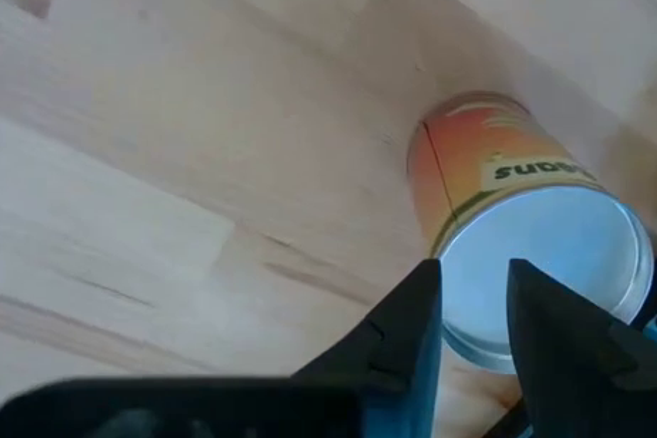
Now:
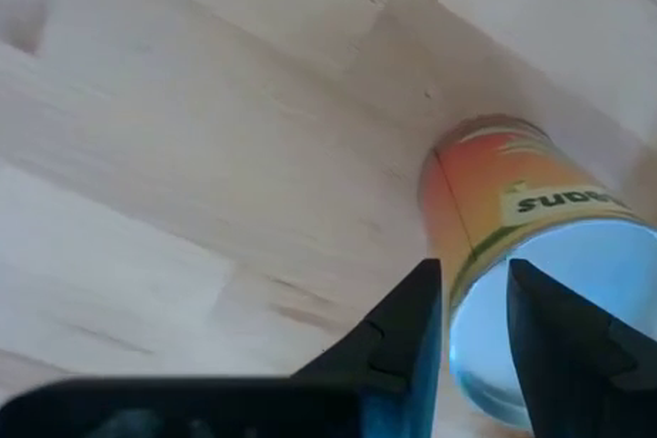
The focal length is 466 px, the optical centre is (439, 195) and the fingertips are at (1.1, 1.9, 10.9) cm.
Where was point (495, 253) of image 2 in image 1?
[472, 214]
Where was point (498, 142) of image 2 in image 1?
[482, 117]
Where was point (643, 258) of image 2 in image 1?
[603, 223]
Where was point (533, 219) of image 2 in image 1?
[508, 185]
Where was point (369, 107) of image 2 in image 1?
[363, 78]
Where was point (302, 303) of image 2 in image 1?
[296, 263]
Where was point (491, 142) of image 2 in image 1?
[475, 116]
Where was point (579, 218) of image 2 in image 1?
[548, 185]
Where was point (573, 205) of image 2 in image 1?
[544, 174]
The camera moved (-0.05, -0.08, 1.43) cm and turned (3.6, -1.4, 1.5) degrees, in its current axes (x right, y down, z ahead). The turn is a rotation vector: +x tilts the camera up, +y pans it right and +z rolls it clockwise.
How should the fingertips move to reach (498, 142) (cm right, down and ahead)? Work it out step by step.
Match in image 1: (482, 117)
Lens distortion: small
Without the rotation = (482, 117) rotated by (-3.6, 1.4, -1.5) degrees = (491, 145)
Parallax in x = 491 - 498 = -7 px, too small to triangulate
Estimated depth ≈ 16.8 cm
Right of the camera = (x - centre x) × depth / focal length = (498 - 439) × 16.8 / 466 = 2.1 cm
Down from the camera = (y - centre y) × depth / focal length = (142 - 195) × 16.8 / 466 = -1.9 cm
Offset = (right, down, depth) - fingertips = (2.1, -1.9, 16.8) - (1.1, 1.9, 10.9) = (1.0, -3.8, 5.9) cm
If I closed now, would that point be between the fingertips? no
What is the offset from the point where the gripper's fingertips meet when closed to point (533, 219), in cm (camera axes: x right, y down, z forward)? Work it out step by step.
Match in image 1: (508, 185)
Lens distortion: small, but the shift is too small to rely on once the turn is undone
Estimated depth ≈ 11.4 cm
Right of the camera = (x - centre x) × depth / focal length = (533 - 439) × 11.4 / 466 = 2.3 cm
Down from the camera = (y - centre y) × depth / focal length = (219 - 195) × 11.4 / 466 = 0.6 cm
Offset = (right, down, depth) - fingertips = (2.3, 0.6, 11.4) - (1.1, 1.9, 10.9) = (1.2, -1.3, 0.5) cm
If I closed now, would that point be between the fingertips? maybe
